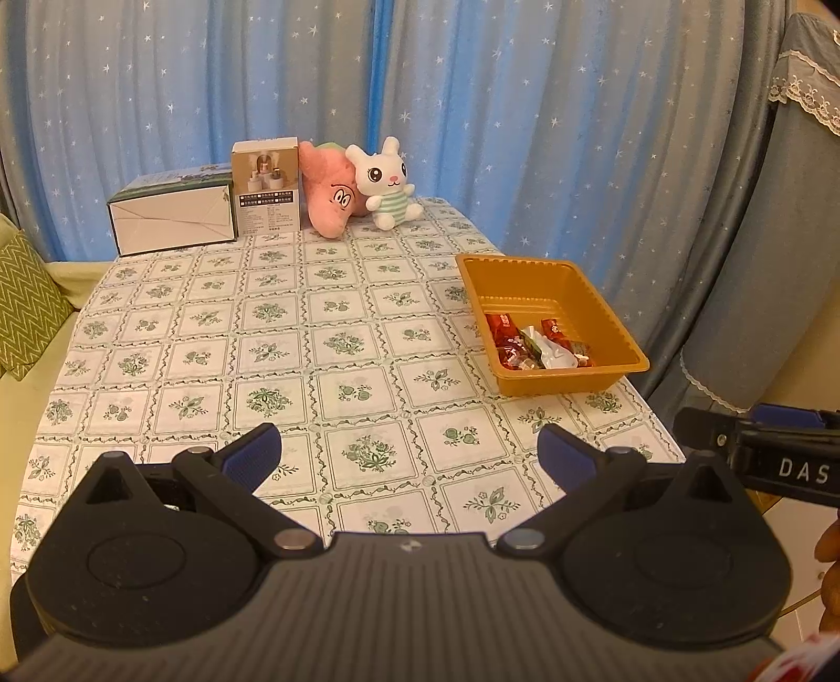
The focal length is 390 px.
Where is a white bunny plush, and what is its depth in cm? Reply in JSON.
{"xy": [386, 184], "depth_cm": 74.4}
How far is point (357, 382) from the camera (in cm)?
46.3
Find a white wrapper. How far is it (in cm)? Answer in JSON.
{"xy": [554, 354], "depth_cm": 47.3}
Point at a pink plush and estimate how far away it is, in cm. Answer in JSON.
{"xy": [331, 195], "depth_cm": 74.8}
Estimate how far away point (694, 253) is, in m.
1.061
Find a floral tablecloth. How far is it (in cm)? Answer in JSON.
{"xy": [273, 336], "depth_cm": 51.5}
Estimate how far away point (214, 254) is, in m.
0.675
